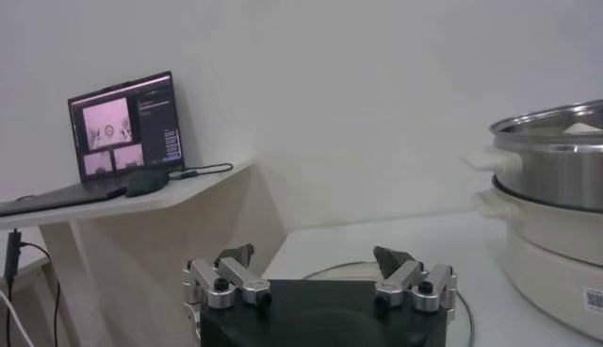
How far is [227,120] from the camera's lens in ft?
2.634

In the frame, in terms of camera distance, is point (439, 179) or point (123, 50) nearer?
point (439, 179)

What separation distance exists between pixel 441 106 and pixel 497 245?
1.006 ft

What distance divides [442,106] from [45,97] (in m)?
1.121

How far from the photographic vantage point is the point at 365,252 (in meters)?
0.604

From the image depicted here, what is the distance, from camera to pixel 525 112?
25.04 inches

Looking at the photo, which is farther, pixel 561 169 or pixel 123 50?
pixel 123 50

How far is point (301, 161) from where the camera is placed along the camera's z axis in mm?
776

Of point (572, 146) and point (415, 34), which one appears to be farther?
point (415, 34)

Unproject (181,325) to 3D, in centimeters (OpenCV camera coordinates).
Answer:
(-39.3, 48.6, 99.3)

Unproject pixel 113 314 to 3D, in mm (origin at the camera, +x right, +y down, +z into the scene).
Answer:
(-655, 481, 1059)

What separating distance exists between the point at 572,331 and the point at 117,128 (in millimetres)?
1004

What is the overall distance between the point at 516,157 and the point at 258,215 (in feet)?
2.047

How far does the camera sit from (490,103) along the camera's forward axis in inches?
25.47

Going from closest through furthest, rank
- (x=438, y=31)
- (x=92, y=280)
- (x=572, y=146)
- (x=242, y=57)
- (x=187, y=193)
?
(x=572, y=146) → (x=187, y=193) → (x=438, y=31) → (x=242, y=57) → (x=92, y=280)

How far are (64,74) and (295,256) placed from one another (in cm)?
86.2

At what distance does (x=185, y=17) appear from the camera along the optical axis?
77.4 cm

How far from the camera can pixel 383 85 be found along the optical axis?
0.691m

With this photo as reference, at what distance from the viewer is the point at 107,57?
2.798 feet

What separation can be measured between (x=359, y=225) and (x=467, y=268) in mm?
274

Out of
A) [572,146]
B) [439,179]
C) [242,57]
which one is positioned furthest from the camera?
[242,57]

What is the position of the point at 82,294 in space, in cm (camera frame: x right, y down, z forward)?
(-61.2, 33.1, 85.0)

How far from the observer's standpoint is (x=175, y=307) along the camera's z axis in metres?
0.982
